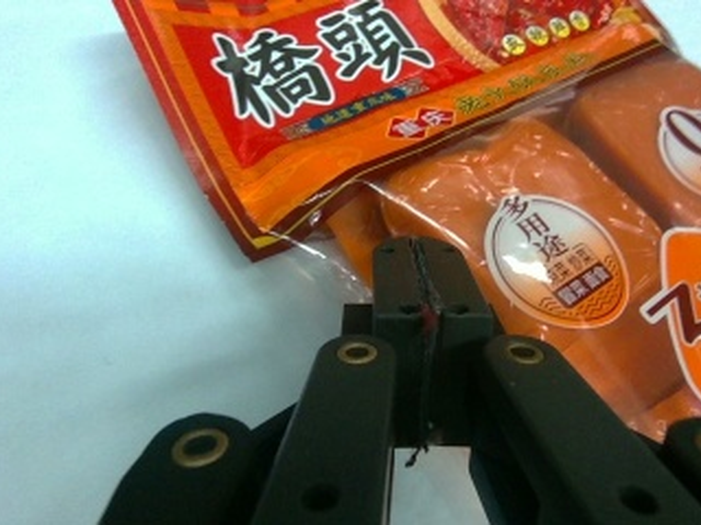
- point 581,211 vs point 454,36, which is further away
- My answer is point 454,36.
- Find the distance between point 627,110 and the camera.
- Somewhere near 0.127 metres.
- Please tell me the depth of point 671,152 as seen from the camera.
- The depth is 0.118 metres.
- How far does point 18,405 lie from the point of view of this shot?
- Maybe 0.115 metres.
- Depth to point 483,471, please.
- Point 483,471 sits about 0.073 metres away.
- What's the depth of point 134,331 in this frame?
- 0.126 metres or so.
